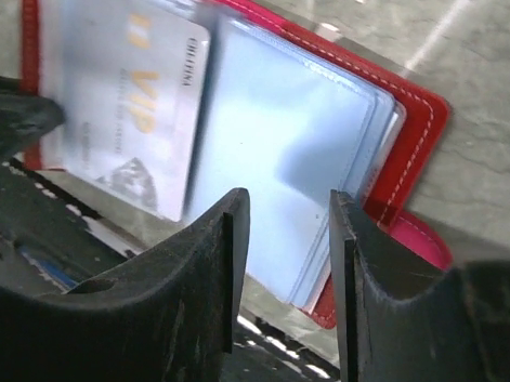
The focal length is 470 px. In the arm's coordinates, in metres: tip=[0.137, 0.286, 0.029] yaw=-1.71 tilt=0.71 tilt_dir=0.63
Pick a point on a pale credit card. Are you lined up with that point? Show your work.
Pale credit card: pixel (134, 48)
Going straight down, the gripper lands at: (309, 186)
Error right in the picture ≈ -0.063 m
Error up in the picture ≈ 0.043 m
Picture right, in the arm's axes = (cos(yaw), sin(yaw)) = (cos(-1.71), sin(-1.71)) = (-0.139, -0.990)
Picture up, in the arm's axes = (-sin(yaw), cos(yaw)) = (0.990, -0.139)
Move = error right × picture right + error up × picture up = -0.063 × (-0.139, -0.990) + 0.043 × (0.990, -0.139) = (0.051, 0.056) m
New position = tip + move = (0.137, 0.286) + (0.051, 0.056) = (0.188, 0.342) m
Distance to move = √(0.051² + 0.056²) = 0.076 m
Lined up (within 0.02 m)? 0.076 ≥ 0.02, so no
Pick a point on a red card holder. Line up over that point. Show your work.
Red card holder: pixel (428, 107)
Going straight down, the gripper lands at: (309, 186)
Error right in the picture ≈ 0.036 m
Error up in the picture ≈ 0.031 m
Picture right, in the arm's axes = (cos(yaw), sin(yaw)) = (cos(-1.71), sin(-1.71)) = (-0.139, -0.990)
Picture up, in the arm's axes = (-sin(yaw), cos(yaw)) = (0.990, -0.139)
Move = error right × picture right + error up × picture up = 0.036 × (-0.139, -0.990) + 0.031 × (0.990, -0.139) = (0.026, -0.040) m
New position = tip + move = (0.137, 0.286) + (0.026, -0.040) = (0.163, 0.246) m
Distance to move = √(0.026² + (-0.040)²) = 0.048 m
Lined up before moving (within 0.02 m)? 0.048 ≥ 0.02, so no
